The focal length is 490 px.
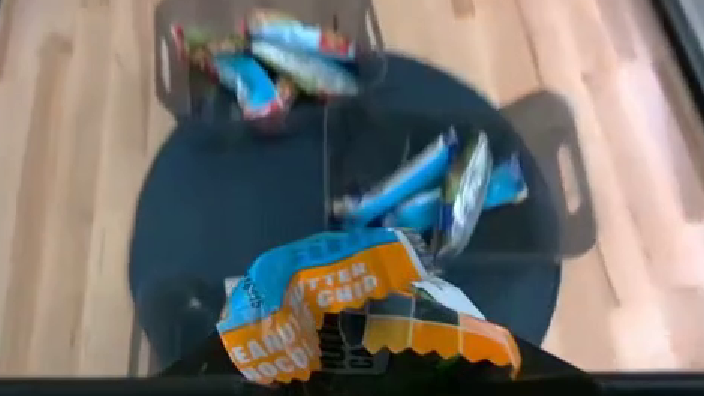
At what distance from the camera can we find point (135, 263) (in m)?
0.41

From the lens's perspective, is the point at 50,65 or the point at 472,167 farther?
the point at 50,65

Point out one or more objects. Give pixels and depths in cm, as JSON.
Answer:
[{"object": "blue-and-orange granola bar", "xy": [292, 302], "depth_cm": 7.5}]

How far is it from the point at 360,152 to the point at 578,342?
0.786ft

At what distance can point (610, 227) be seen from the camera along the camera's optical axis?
0.46m

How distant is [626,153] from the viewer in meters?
0.48

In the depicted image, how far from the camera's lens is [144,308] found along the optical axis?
40.0 centimetres

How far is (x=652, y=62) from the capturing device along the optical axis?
526 mm

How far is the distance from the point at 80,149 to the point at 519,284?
16.78 inches

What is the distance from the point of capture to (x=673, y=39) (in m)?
0.53

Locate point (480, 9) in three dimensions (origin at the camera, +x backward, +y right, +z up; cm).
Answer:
(-54.3, 13.7, 20.4)

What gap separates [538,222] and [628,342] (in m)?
0.12

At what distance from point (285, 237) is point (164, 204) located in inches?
4.65

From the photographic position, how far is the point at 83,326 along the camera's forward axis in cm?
39.5

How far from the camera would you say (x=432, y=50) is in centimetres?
51.9

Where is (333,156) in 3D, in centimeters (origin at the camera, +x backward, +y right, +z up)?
(-44.0, -1.8, 3.7)

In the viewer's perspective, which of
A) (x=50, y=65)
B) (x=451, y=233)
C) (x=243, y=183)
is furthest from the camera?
(x=50, y=65)

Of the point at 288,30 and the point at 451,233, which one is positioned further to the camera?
the point at 288,30
